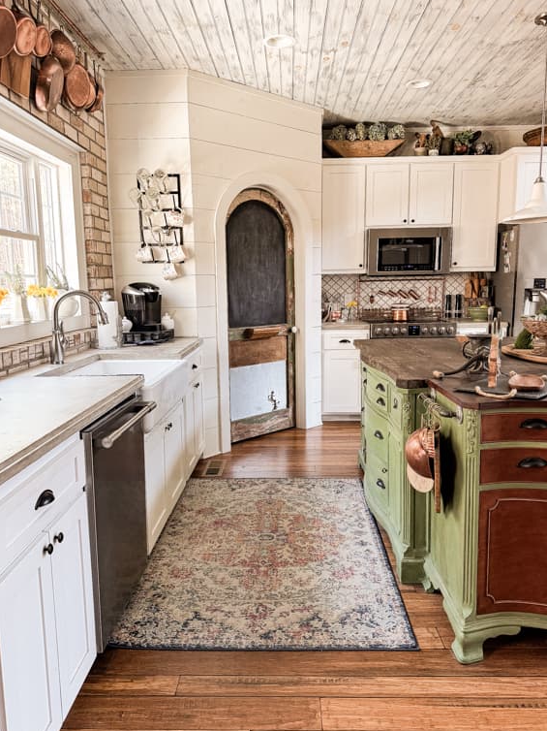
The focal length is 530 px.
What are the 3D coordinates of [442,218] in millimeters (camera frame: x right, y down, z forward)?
(1634, -1415, 5100)

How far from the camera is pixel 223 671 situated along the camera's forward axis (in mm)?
1920

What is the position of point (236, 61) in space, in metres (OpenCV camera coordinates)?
(-0.25, -2.10, 3.64)

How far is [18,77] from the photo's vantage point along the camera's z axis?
2471 millimetres

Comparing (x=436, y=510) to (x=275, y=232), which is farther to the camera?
(x=275, y=232)

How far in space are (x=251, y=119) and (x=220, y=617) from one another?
3.60 m

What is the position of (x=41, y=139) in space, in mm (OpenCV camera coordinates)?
(-1264, -1231, 2870)

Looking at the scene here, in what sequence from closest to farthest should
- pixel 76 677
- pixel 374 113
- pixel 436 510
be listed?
pixel 76 677 → pixel 436 510 → pixel 374 113

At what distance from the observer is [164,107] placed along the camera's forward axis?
3813 mm

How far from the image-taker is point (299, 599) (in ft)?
7.62

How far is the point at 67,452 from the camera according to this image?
1.56m

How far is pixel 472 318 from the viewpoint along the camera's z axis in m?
5.26

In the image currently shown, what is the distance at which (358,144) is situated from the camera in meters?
5.01

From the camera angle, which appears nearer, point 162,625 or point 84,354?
point 162,625

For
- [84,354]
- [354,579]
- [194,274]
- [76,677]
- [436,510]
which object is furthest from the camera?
[194,274]

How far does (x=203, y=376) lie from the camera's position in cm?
411

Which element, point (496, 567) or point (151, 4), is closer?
point (496, 567)

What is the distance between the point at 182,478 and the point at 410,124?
413 centimetres

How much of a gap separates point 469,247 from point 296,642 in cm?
420

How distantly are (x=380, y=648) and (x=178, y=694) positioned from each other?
75cm

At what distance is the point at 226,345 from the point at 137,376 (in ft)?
6.50

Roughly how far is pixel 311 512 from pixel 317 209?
2.78 m

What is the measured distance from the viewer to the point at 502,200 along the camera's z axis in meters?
4.99
